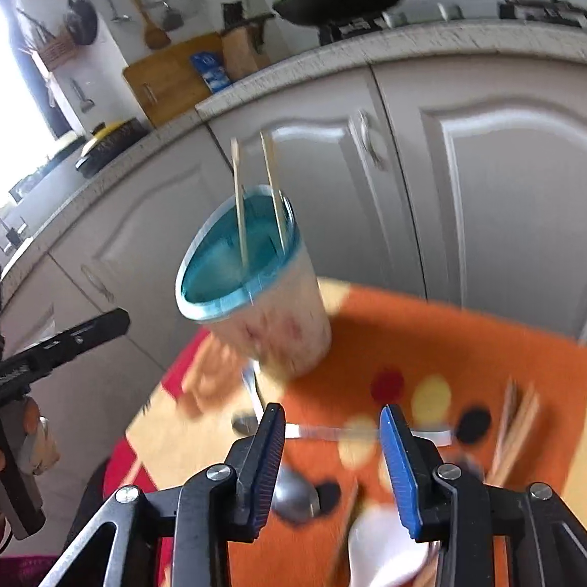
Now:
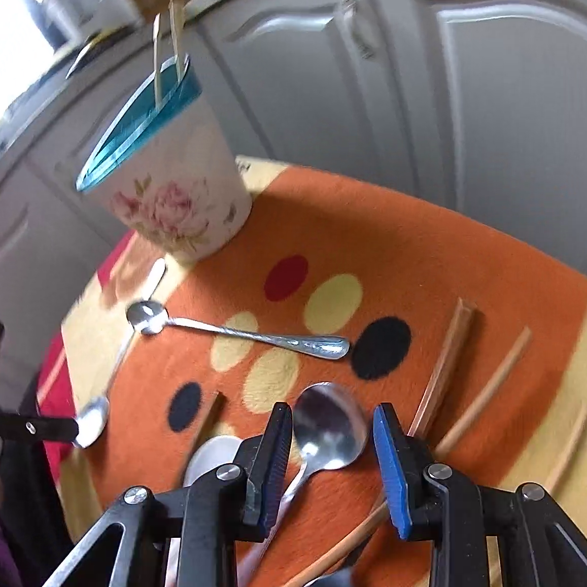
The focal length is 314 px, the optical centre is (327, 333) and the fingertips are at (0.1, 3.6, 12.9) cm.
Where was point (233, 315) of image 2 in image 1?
[349, 419]
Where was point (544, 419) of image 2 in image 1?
[577, 455]
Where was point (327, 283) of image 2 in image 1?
[422, 385]
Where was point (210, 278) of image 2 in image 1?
[314, 390]
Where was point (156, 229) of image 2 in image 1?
[266, 354]
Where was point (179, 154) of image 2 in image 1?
[296, 293]
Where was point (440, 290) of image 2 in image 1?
[502, 378]
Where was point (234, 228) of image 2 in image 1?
[324, 346]
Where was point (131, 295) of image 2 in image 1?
[221, 407]
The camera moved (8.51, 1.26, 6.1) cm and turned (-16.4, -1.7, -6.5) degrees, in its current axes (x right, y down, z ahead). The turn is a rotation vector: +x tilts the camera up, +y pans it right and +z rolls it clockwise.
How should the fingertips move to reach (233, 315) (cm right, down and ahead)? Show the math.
Match in image 1: (349, 419)
Lens distortion: small
Without the rotation = (349, 419) rotated by (16.4, 1.7, 6.5) degrees = (353, 330)
Disparity in x = 353 - 233 = 120 px
Pixels from centre = 353 - 327 = 26 px
Depth = (focal length * move right - pixels from centre * move ahead) / disparity = (314 * 8.51 - 26 * 6.1) / 120 = (2672.14 - 158.6) / 120 = 2513.54 / 120 = 20.9 cm
Right of the camera ≈ -6.5 cm
Down from the camera ≈ -1.2 cm
From the fingertips = (right, down, depth) - fingertips = (-6.5, -1.2, 20.9) - (0.1, 3.6, 12.9) = (-6.6, -4.8, 8.0) cm
If I closed now, would that point be between the fingertips? no
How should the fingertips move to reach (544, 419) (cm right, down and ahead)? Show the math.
Match in image 1: (577, 455)
Lens distortion: too large to triangulate
Depth by eye ≈ 11.7 cm
Right of the camera ≈ 10.2 cm
Down from the camera ≈ 4.0 cm
From the fingertips = (right, down, depth) - fingertips = (10.2, 4.0, 11.7) - (0.1, 3.6, 12.9) = (10.1, 0.4, -1.2) cm
If I closed now, would that point be between the fingertips? no
